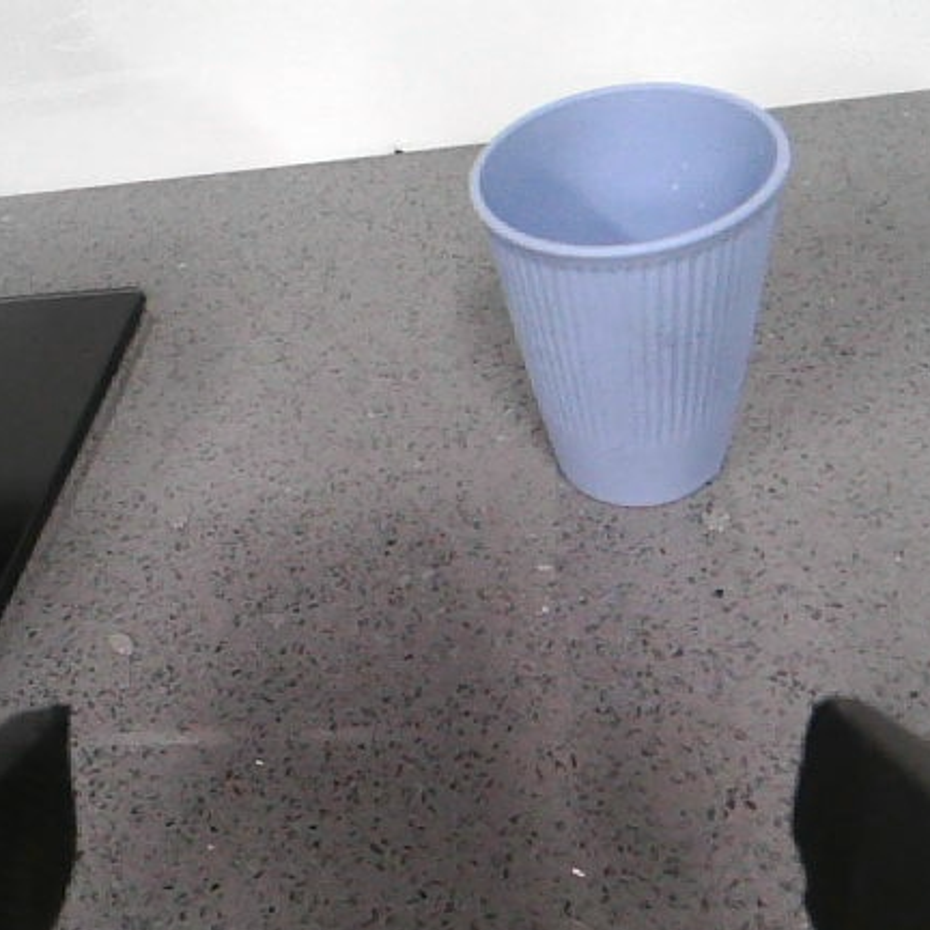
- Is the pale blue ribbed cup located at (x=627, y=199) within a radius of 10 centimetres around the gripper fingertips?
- no
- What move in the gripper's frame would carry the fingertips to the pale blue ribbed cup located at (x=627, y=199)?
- right 5.5 centimetres, then up 4.3 centimetres, then forward 21.7 centimetres
